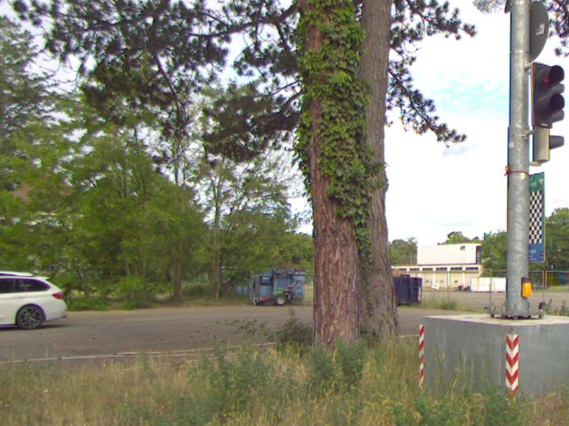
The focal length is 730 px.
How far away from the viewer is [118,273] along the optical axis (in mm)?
30822

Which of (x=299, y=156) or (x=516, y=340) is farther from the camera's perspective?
(x=299, y=156)

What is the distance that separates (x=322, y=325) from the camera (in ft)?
31.1

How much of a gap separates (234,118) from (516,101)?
8070 mm

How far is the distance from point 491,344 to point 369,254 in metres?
4.46

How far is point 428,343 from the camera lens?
19.9ft

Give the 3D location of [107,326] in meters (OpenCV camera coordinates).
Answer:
(-4.36, 2.76, 18.80)

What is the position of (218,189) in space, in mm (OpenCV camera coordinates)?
(-2834, -987, 33455)

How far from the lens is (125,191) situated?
112ft

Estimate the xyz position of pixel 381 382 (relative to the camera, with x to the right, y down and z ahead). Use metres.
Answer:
(0.87, 1.47, 6.45)

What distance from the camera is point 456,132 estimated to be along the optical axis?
16707 mm

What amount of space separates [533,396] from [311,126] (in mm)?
4728

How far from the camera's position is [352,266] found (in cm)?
959

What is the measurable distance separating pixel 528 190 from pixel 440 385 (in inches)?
81.6

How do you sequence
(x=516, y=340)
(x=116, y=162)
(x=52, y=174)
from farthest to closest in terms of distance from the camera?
(x=116, y=162), (x=52, y=174), (x=516, y=340)

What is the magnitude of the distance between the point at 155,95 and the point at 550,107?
10214 mm

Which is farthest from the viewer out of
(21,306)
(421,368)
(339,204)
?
(21,306)

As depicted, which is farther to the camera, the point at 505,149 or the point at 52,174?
the point at 52,174

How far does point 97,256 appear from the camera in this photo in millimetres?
31854

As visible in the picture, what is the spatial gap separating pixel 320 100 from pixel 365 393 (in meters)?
3.91

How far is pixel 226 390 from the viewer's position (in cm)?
670

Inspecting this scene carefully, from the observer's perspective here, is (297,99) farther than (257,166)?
No

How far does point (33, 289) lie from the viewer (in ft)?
68.2
